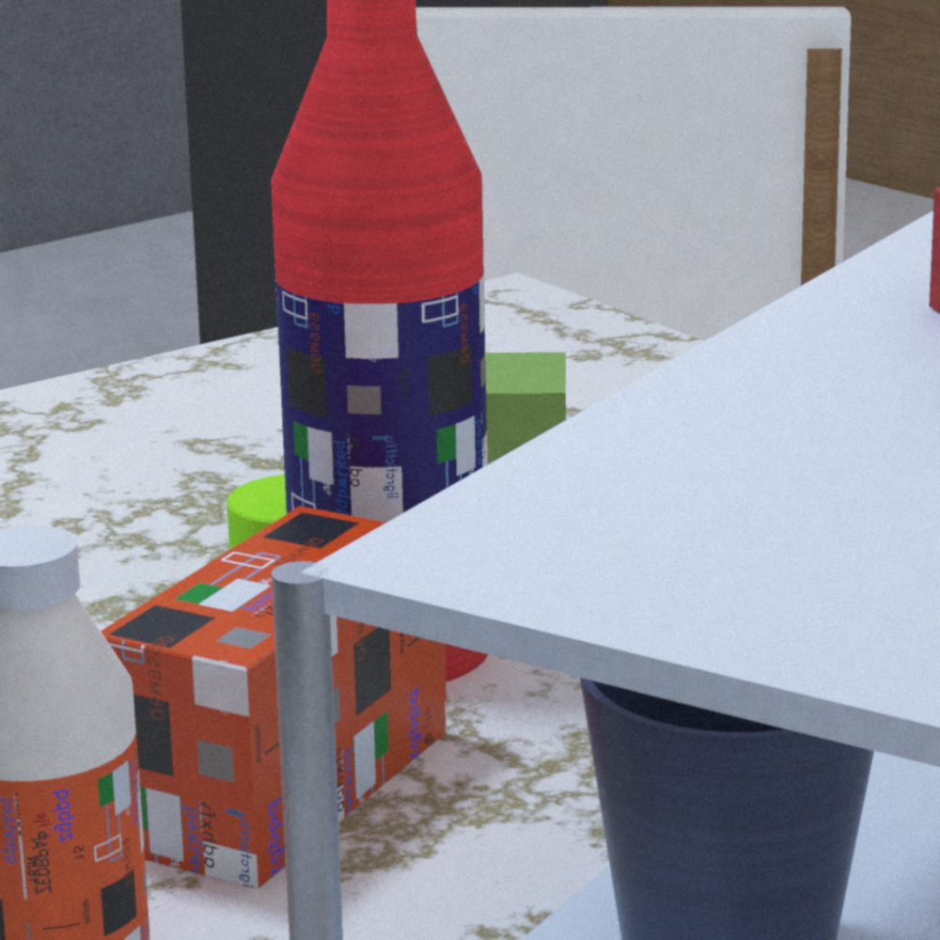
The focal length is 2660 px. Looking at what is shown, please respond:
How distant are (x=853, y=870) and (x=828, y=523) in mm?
187

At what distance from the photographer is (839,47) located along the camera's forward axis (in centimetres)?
213.4

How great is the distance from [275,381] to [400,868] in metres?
0.500

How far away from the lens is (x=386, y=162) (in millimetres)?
923

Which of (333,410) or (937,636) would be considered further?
(333,410)

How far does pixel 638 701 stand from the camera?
2.597 feet

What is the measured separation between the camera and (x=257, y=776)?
0.839 metres

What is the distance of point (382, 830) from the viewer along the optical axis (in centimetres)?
88.7

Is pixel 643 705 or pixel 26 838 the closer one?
pixel 26 838

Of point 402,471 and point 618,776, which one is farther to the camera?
point 402,471

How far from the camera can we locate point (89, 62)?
15.189ft

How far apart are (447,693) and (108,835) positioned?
0.252 m

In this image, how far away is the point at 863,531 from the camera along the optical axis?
2.245 ft

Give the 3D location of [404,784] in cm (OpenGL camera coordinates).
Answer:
(-2.3, -10.8, -91.8)

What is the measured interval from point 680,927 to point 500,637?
155mm

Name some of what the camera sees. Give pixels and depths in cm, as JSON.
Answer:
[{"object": "box", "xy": [231, 703], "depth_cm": 83.0}]

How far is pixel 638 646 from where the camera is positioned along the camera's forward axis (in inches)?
24.43

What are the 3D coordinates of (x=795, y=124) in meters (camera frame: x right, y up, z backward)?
(0.264, 0.280, -2.159)
